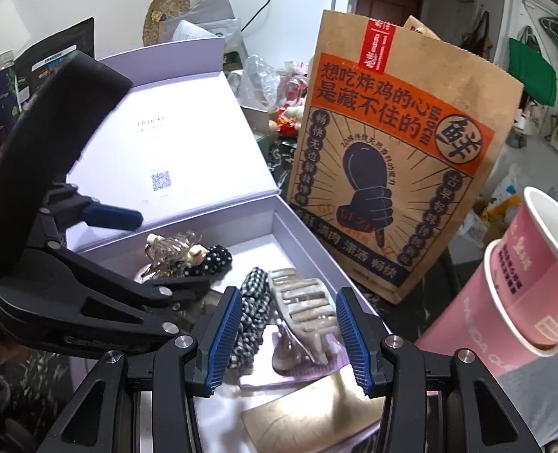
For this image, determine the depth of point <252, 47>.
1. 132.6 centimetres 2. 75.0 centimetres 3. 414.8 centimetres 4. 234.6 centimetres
2
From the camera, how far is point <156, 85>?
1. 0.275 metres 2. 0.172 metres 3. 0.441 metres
1
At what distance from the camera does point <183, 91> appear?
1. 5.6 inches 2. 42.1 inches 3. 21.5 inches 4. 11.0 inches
4
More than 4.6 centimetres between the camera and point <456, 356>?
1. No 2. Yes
2
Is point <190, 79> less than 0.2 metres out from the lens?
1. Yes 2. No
2
